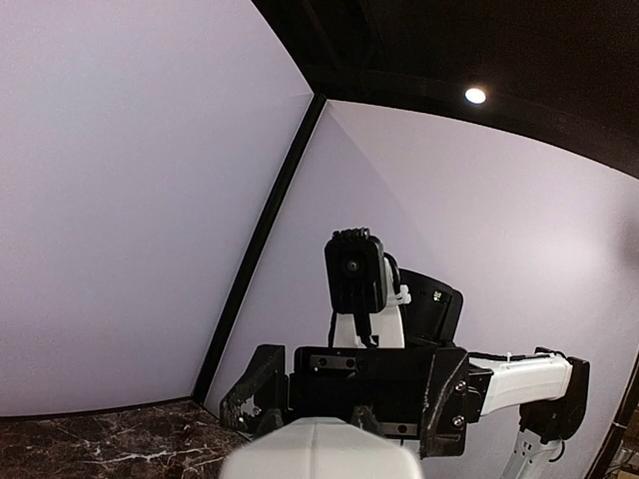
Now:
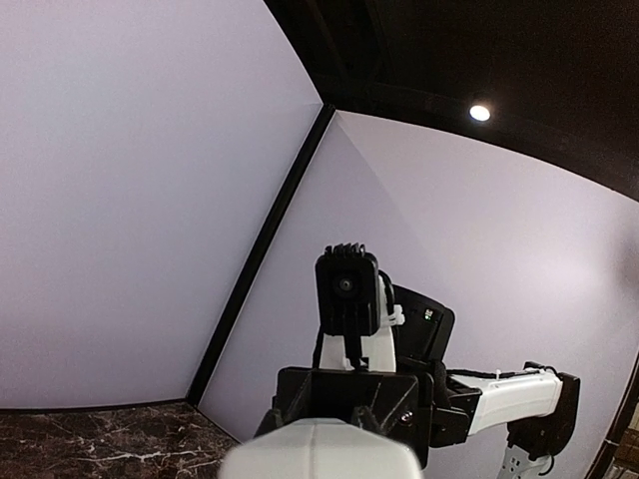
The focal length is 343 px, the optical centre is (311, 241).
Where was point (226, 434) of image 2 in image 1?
[232, 430]
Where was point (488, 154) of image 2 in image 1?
[483, 136]
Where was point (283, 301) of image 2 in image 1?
[283, 295]
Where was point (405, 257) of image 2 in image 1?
[404, 245]
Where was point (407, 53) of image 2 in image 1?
[400, 39]
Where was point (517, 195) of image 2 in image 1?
[514, 177]
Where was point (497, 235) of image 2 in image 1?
[496, 218]
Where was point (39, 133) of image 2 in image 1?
[27, 141]
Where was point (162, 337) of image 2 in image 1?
[163, 337]
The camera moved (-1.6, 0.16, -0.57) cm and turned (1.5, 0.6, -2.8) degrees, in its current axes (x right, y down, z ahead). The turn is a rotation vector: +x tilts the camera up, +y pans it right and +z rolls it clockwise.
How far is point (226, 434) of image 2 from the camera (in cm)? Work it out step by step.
Match in image 1: (232, 430)
Lens distortion: too large to triangulate
Estimated depth ≈ 73.8 cm
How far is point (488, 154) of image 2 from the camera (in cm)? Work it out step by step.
Match in image 1: (483, 136)
Lens distortion: too large to triangulate
Estimated depth ≈ 76.6 cm
